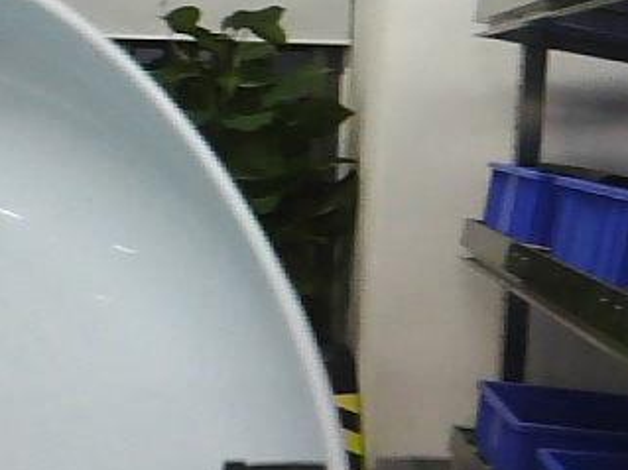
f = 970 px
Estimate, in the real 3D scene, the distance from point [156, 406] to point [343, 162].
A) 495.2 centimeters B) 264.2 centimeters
B
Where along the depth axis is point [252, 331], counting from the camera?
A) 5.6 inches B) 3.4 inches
A
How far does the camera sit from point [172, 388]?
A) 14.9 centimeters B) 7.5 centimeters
A
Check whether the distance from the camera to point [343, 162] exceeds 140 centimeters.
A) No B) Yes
B
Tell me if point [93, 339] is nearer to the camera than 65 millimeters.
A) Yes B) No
B
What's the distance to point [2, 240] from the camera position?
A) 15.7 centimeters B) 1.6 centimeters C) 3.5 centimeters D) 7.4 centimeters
A
